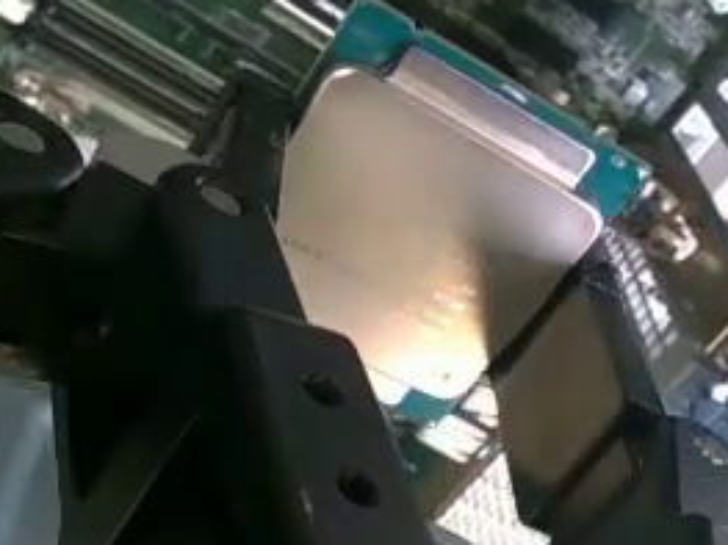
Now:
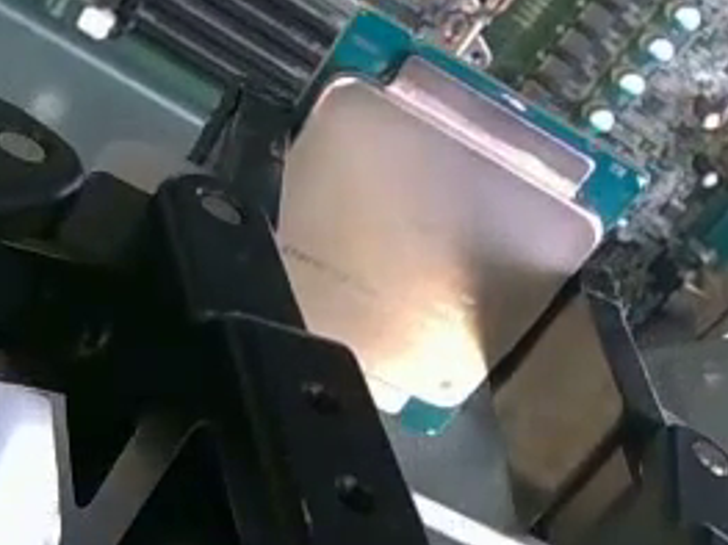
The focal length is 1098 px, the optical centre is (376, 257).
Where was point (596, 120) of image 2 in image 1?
hidden
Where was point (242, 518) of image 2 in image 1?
on the gripper
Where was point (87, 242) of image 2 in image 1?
on the gripper
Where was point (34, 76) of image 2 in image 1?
out of view
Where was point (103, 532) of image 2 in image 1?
on the gripper
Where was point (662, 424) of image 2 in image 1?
on the gripper
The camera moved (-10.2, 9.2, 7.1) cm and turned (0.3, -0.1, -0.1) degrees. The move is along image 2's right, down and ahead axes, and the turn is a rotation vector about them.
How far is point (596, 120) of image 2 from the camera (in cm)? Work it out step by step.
Match in image 1: hidden, so can't triangulate
Depth by eye ≈ 35.5 cm
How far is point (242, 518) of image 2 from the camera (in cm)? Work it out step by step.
Match in image 1: it moves with the camera, so can't triangulate
Depth by eye ≈ 7.8 cm
